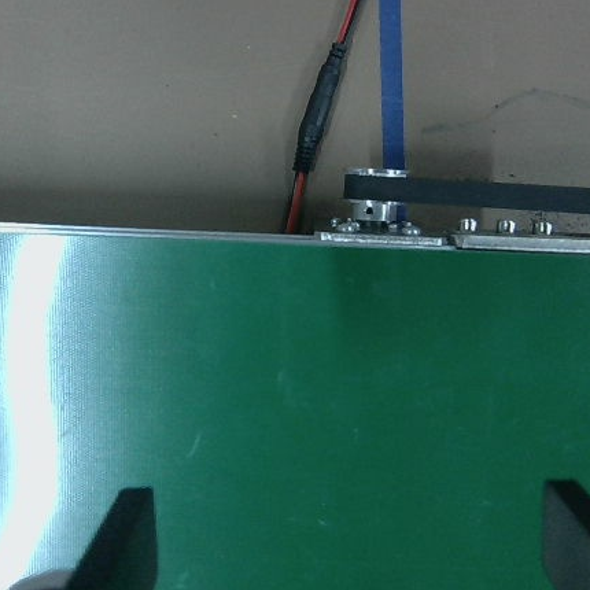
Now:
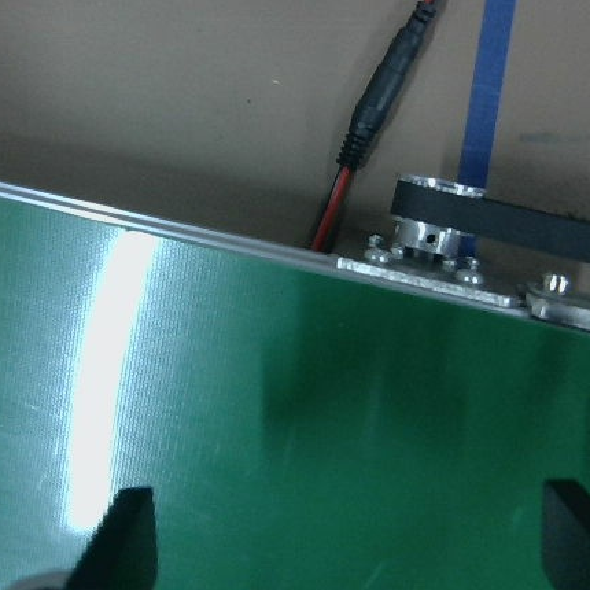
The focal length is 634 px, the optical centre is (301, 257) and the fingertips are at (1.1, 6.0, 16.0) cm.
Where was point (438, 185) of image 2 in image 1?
[374, 173]
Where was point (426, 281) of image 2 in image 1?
[384, 238]
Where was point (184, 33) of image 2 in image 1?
[155, 89]
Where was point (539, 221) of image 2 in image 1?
[448, 186]
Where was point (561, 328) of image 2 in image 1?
[478, 252]
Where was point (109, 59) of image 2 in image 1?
[96, 117]
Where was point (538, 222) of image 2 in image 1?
[447, 187]
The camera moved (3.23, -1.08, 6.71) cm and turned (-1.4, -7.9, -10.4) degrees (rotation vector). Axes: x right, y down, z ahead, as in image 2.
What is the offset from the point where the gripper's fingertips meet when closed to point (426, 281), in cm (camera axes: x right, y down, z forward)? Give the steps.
Same point in image 1: (384, 238)
Lens distortion: small
Without the rotation = (384, 238) rotated by (1.4, 7.9, 10.4) degrees = (478, 246)
Disparity in x = 478 − 426 = 52 px
Pixels from centre = 478 − 301 = 177 px
Depth = (focal length × move right − pixels from centre × move ahead) / disparity = (634 × 3.23 − 177 × 6.71) / 52 = (2047.82 − 1187.67) / 52 = 860.15 / 52 = 16.5 cm
Right of the camera = (x − centre x) × depth / focal length = (426 − 301) × 16.5 / 634 = 3.3 cm
Down from the camera = (y − centre y) × depth / focal length = (281 − 257) × 16.5 / 634 = 0.6 cm
From the fingertips = (right, down, depth) − fingertips = (3.3, 0.6, 16.5) − (1.1, 6.0, 16.0) = (2.2, -5.4, 0.5) cm
Would closing now pinch that exact spot? no
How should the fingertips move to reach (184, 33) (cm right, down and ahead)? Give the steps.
Same point in image 1: (155, 89)
Lens distortion: small
Without the rotation = (155, 89) rotated by (1.4, 7.9, 10.4) degrees = (277, 60)
Disparity in x = 277 − 184 = 93 px
Pixels from centre = 277 − 301 = -24 px
Depth = (focal length × move right − pixels from centre × move ahead) / disparity = (634 × 3.23 − (-24) × 6.71) / 93 = (2047.82 − (-161.04)) / 93 = 2208.86 / 93 = 23.8 cm
Right of the camera = (x − centre x) × depth / focal length = (184 − 301) × 23.8 / 634 = -4.4 cm
Down from the camera = (y − centre y) × depth / focal length = (33 − 257) × 23.8 / 634 = -8.4 cm
From the fingertips = (right, down, depth) − fingertips = (-4.4, -8.4, 23.8) − (1.1, 6.0, 16.0) = (-5.5, -14.4, 7.8) cm
Would closing now pinch that exact spot? no
